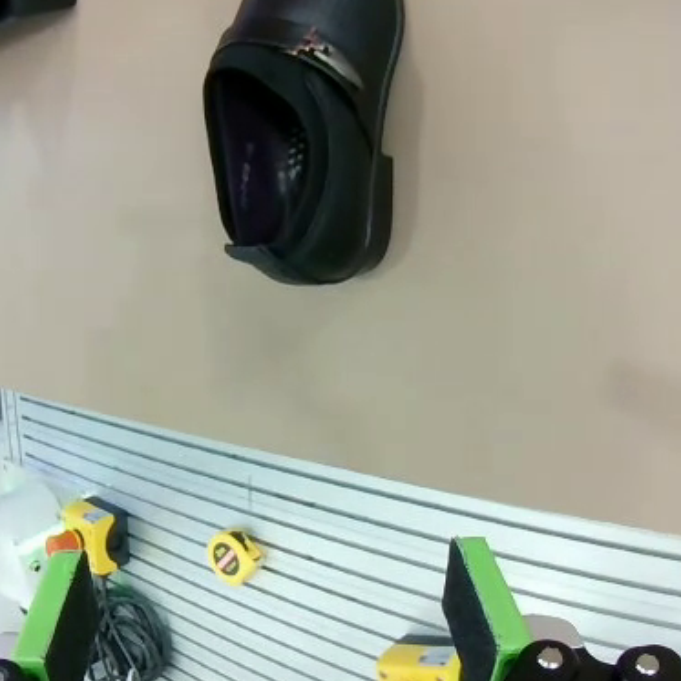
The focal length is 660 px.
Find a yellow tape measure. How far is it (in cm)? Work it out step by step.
Location: (232, 555)
Opposite edges: (213, 536), (251, 574)
Size in pixels = √((251 − 213)² + (574 − 536)²) = 54 px
Actual size ≈ 5.9 cm
Distance from the camera = focal length × actual size ÷ size in pixels = 660 × 5.9 ÷ 54 = 72.1 cm
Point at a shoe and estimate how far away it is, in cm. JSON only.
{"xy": [305, 59], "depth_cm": 31.3}
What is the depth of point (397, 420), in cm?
41.1
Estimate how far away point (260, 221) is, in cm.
36.0
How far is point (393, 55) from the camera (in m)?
0.351
